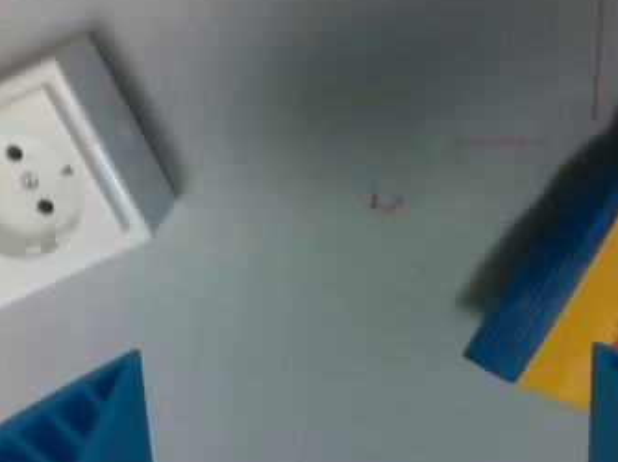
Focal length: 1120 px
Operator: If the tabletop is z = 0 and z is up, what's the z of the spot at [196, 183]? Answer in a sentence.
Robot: The spot at [196, 183] is 0.0 cm above the tabletop.
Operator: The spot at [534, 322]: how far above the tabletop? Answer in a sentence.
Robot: The spot at [534, 322] is 3.3 cm above the tabletop.
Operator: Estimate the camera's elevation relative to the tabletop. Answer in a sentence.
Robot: The lens's height over the tabletop is 38.5 cm.
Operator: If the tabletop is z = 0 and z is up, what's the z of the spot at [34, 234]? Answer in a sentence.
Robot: Measured up from the tabletop, the spot at [34, 234] is at 3.5 cm.
